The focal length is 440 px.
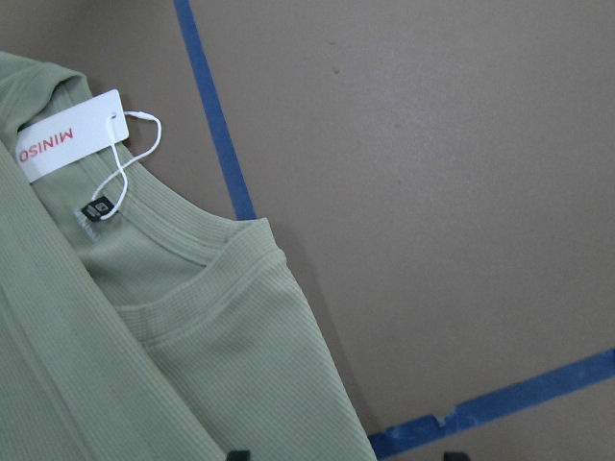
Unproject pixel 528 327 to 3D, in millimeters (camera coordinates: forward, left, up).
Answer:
(186, -93, -41)

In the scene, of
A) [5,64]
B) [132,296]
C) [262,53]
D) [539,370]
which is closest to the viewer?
[539,370]

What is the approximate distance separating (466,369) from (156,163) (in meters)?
0.191

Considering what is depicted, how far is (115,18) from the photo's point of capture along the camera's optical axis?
0.301m

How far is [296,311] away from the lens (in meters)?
0.204

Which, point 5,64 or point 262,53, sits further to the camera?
point 5,64

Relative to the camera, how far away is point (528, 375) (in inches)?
7.06

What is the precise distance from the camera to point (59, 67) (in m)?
0.283

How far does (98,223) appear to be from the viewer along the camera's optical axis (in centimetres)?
24.3

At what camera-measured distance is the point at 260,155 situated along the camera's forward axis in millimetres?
241

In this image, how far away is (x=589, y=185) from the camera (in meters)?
0.204

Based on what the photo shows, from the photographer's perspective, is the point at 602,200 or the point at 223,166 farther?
the point at 223,166

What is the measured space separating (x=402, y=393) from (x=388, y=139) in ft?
0.405

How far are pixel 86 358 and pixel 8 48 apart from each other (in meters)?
0.234

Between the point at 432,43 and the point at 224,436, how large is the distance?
0.227m

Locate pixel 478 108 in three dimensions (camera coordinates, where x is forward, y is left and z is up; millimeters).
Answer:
(228, -87, 62)

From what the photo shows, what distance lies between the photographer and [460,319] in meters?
0.192

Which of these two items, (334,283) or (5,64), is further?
(5,64)

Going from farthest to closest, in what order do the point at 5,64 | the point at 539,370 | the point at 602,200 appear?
the point at 5,64 > the point at 602,200 > the point at 539,370

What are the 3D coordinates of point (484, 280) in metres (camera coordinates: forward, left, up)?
(0.196, -0.078, -0.023)

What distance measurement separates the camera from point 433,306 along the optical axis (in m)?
0.196

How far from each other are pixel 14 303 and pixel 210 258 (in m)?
0.108

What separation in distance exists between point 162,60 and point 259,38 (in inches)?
2.48
